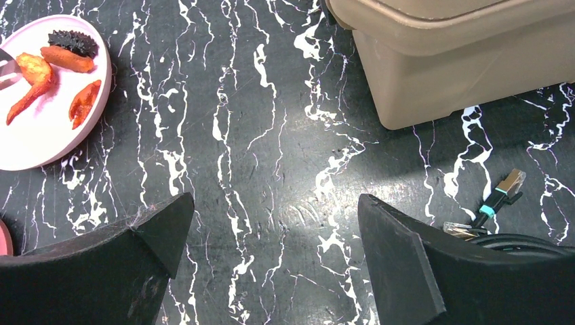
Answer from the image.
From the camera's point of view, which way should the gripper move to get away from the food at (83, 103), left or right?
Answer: right
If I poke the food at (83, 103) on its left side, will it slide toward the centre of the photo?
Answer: yes
